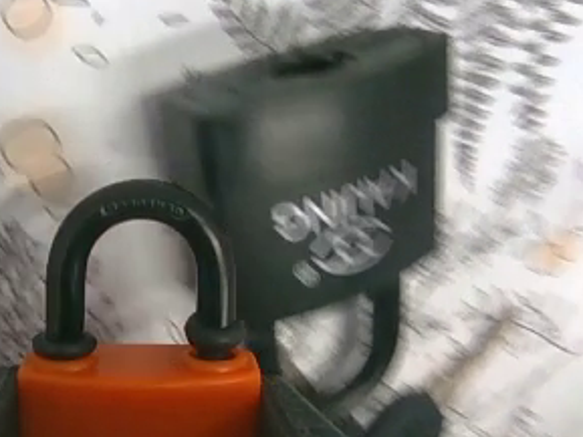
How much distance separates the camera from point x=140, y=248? 0.16 metres.
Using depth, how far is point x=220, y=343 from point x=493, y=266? 0.12 metres.
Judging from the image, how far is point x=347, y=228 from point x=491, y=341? 0.09 metres.
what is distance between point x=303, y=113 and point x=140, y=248 0.05 metres.
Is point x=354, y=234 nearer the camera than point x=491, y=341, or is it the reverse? Point x=354, y=234.
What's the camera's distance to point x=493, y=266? 0.23 metres.
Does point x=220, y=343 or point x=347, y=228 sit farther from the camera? Point x=347, y=228.
